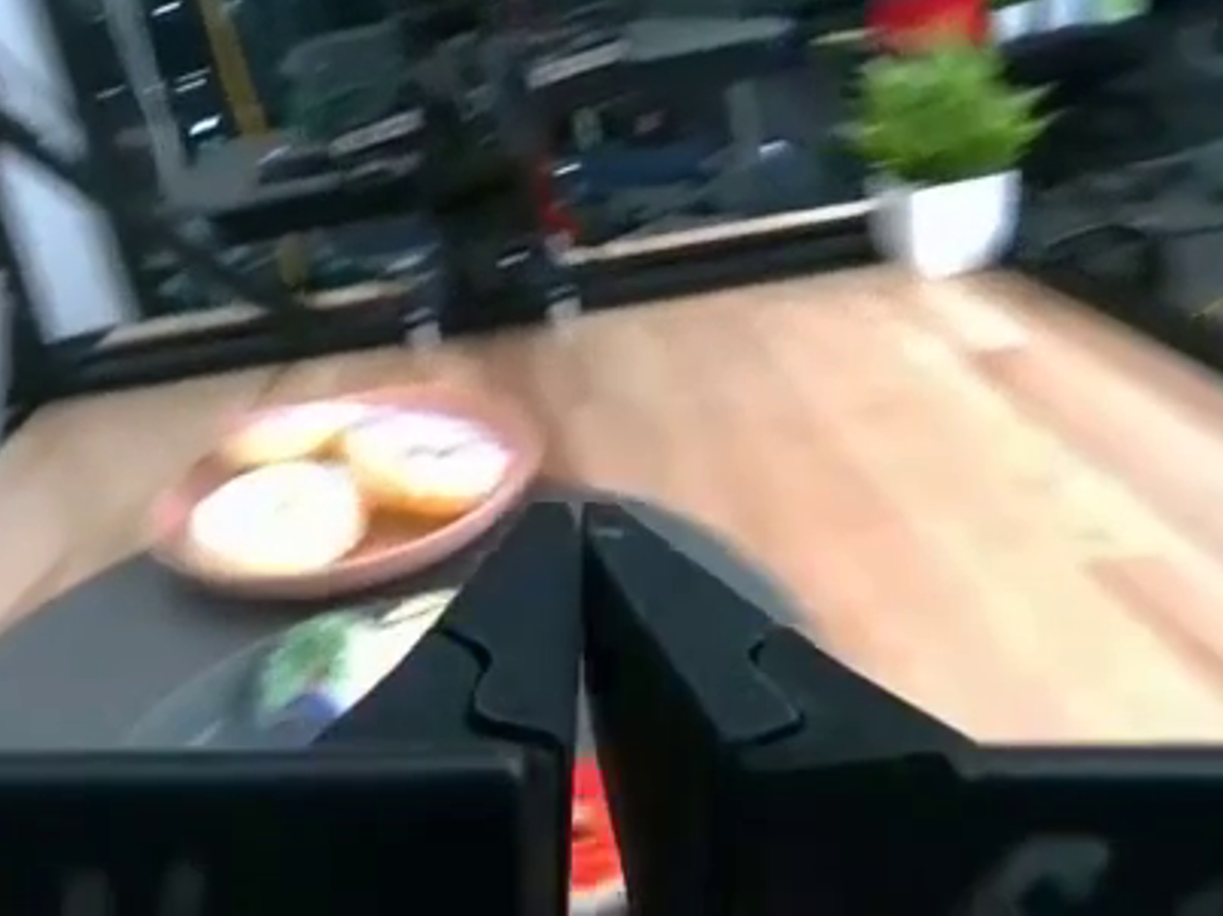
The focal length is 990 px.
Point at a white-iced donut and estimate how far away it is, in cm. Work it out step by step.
Pixel: (287, 433)
Opposite edges: (225, 443), (351, 424)
Apparent size = sqrt((351 - 225)^2 + (443 - 424)^2) = 127 px
Actual size: about 6.8 cm
Depth = focal length * actual size / apparent size = 990 * 6.8 / 127 = 53.0 cm
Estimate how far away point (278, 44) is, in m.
3.490
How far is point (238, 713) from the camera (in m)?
0.373
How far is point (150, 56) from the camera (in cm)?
342.0
